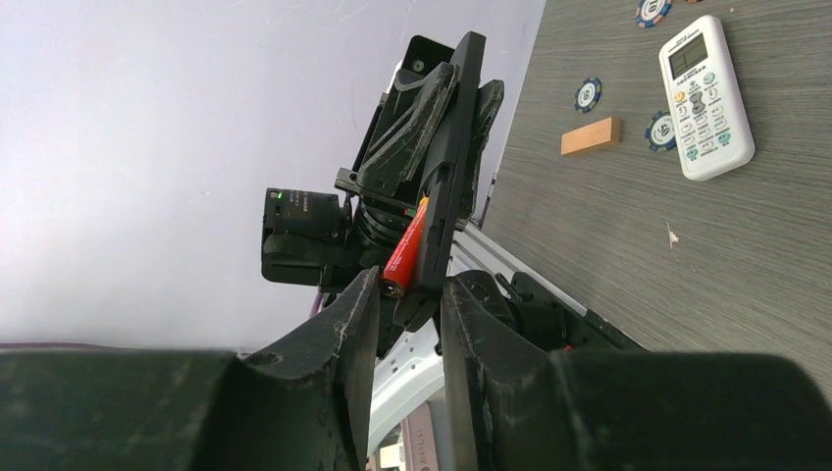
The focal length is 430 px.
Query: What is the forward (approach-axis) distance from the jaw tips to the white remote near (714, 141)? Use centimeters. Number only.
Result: 17.5
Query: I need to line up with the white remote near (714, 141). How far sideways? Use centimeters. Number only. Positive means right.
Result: 22.5
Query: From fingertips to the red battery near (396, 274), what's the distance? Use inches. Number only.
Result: 0.3
